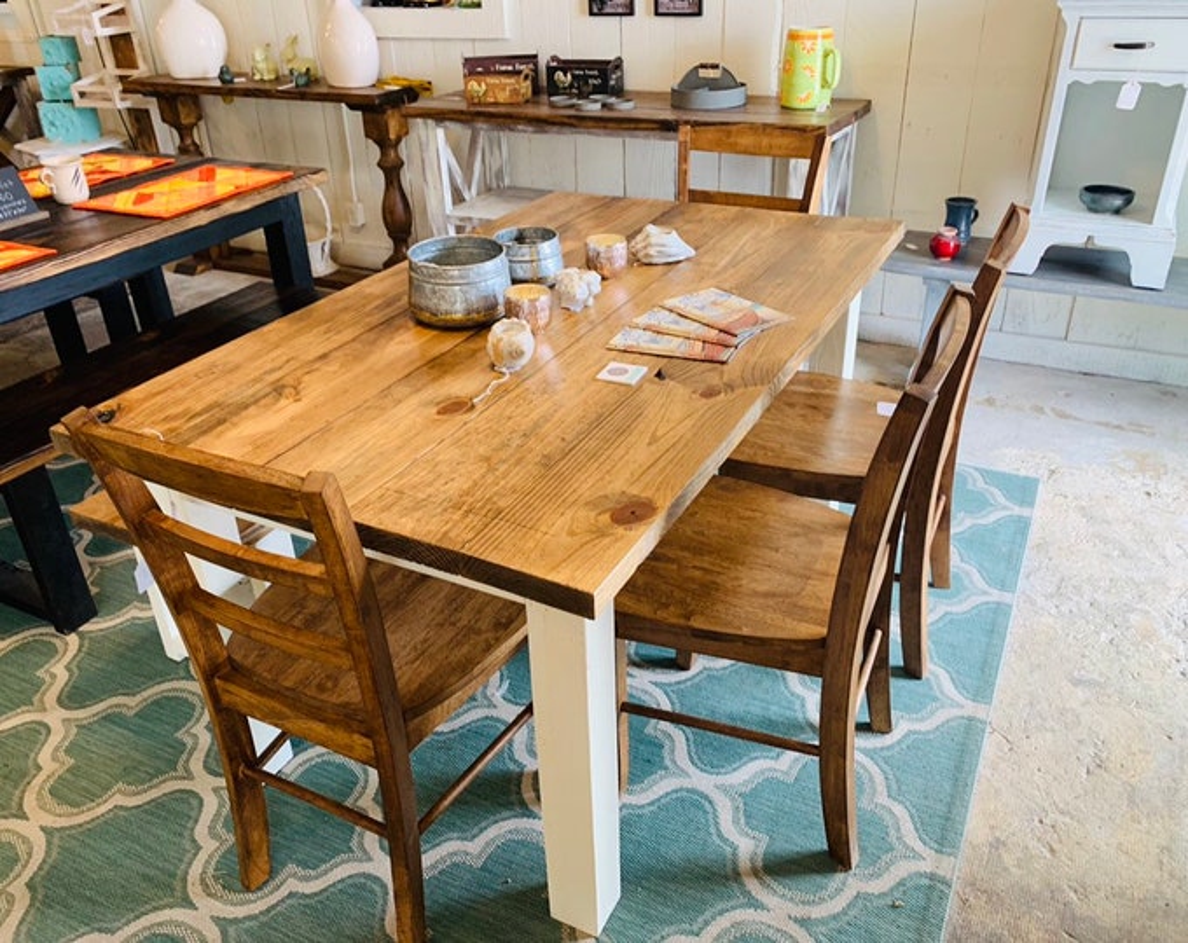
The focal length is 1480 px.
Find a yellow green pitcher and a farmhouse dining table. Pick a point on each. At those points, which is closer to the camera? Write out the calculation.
Yellow green pitcher: pixel (809, 68), depth ≈ 435.8 cm
Farmhouse dining table: pixel (531, 451), depth ≈ 260.2 cm
Depths: 260.2 < 435.8
Answer: farmhouse dining table
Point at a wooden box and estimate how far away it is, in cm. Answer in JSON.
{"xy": [500, 79], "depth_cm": 480.0}
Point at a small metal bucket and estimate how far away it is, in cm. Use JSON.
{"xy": [458, 282], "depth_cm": 296.8}
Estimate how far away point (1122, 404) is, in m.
4.471
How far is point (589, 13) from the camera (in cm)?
487.5
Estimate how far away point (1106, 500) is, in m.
3.934
